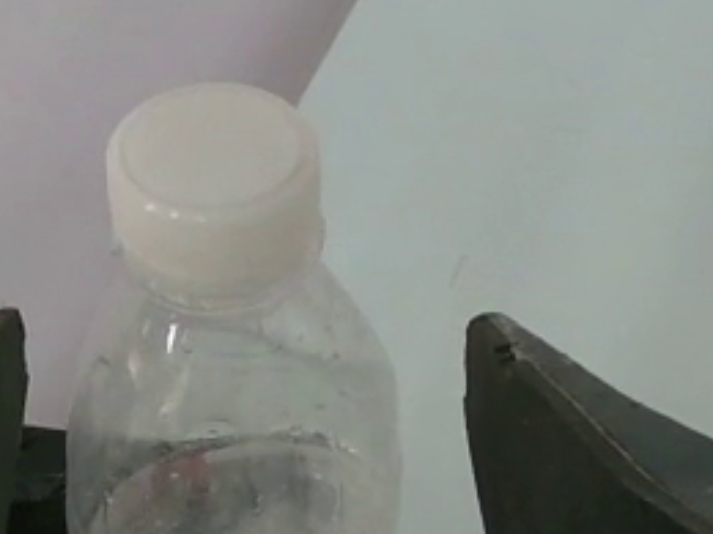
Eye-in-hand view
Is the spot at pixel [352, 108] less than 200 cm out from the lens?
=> Yes.
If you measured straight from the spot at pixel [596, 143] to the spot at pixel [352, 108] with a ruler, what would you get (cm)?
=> 23.9 cm.
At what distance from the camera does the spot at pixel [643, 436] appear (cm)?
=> 10.2 cm.
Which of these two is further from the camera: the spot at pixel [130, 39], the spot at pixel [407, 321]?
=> The spot at pixel [130, 39].
